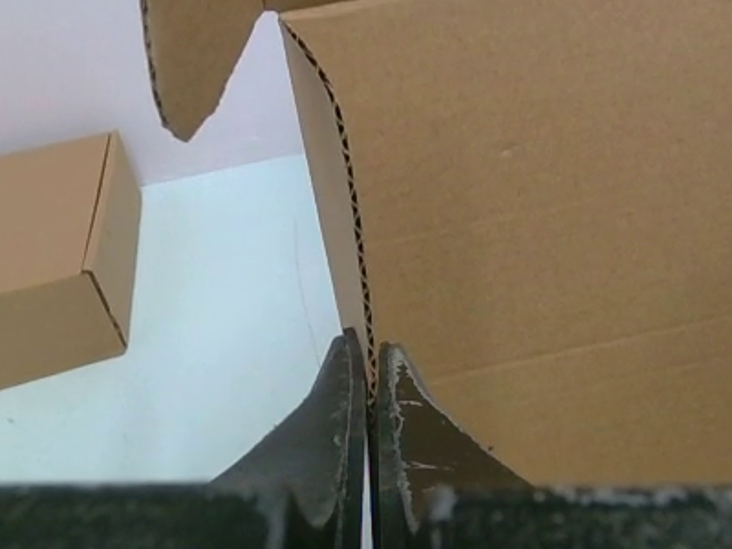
Give me the depth of pixel 678,226. [inches]
7.2
What's the depth of pixel 403,26 in this frame? [inches]
6.1
Pixel 476,264 further away than pixel 264,88? Write 1 for yes and 0 for no.
0
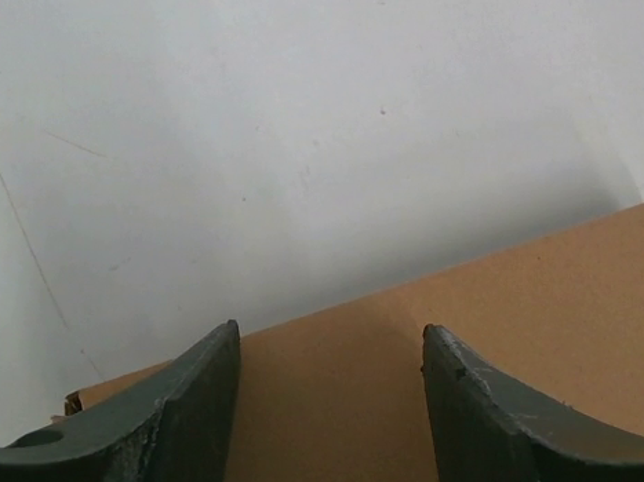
Give me the depth of pixel 43,368. [inches]
7.5
What's the depth of pixel 87,225 in this frame? [inches]
8.1
Pixel 167,130 further away than pixel 575,171? Write 1 for yes and 0 for no.
0
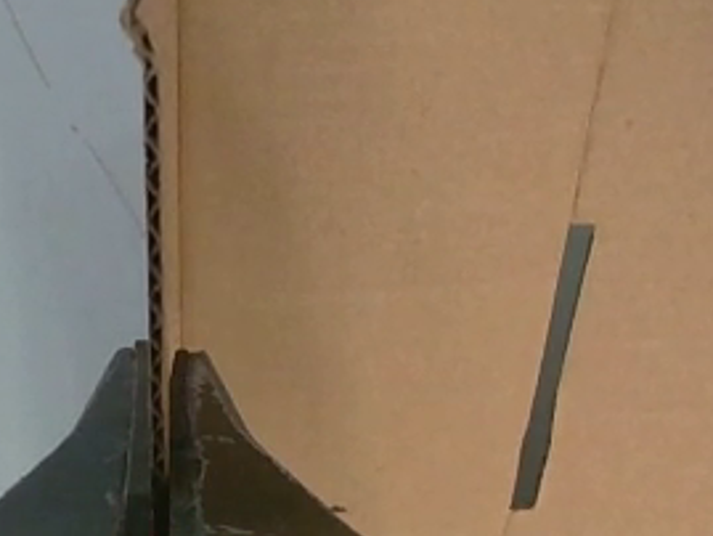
Give me the depth of pixel 33,210. [inches]
7.5
What's the depth of pixel 11,181 in this frame? [inches]
7.5
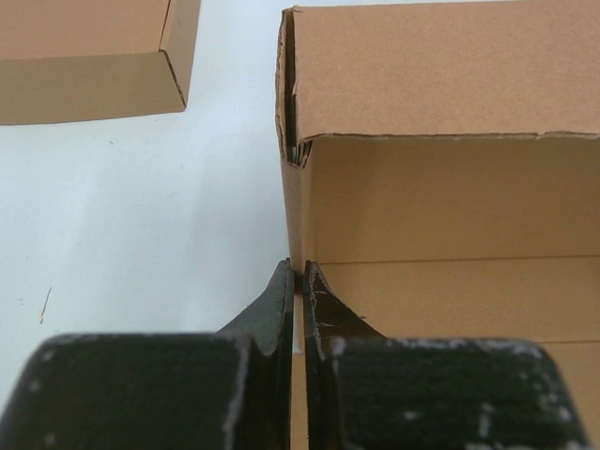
Give me the depth of pixel 132,310. [inches]
9.8
What's the depth of pixel 246,163 in this frame? [inches]
12.0
